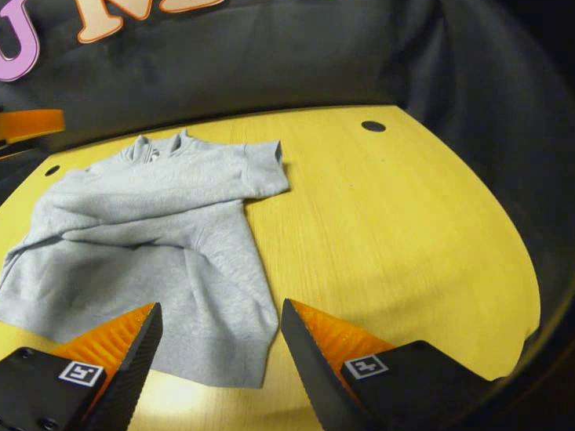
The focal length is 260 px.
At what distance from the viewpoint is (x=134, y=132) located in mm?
535

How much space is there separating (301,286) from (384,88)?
618 mm

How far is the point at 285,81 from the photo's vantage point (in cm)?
51.4

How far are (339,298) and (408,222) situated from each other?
146 mm

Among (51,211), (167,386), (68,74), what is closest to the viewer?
(167,386)

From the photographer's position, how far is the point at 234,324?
20.6 centimetres

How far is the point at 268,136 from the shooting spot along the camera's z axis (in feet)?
1.547

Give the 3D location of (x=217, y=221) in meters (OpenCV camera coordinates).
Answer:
(-0.079, 0.008, 0.278)

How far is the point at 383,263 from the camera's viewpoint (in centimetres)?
25.6

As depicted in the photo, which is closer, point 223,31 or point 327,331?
point 327,331

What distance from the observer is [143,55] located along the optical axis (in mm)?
391

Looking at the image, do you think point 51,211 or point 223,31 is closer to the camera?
point 51,211

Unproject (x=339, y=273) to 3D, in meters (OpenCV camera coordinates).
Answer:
(0.056, 0.066, 0.251)

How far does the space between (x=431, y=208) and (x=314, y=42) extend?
0.469 metres

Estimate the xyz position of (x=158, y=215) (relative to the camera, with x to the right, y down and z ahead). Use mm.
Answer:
(-162, 1, 289)

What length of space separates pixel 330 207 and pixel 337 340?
0.232 m

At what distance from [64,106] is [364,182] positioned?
0.737 meters

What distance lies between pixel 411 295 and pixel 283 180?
0.229 meters

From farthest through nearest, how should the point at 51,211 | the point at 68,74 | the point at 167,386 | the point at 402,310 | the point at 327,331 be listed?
1. the point at 68,74
2. the point at 51,211
3. the point at 402,310
4. the point at 167,386
5. the point at 327,331

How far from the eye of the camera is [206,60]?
44.2 centimetres

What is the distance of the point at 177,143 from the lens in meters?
0.445

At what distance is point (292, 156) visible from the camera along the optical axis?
41.3 cm
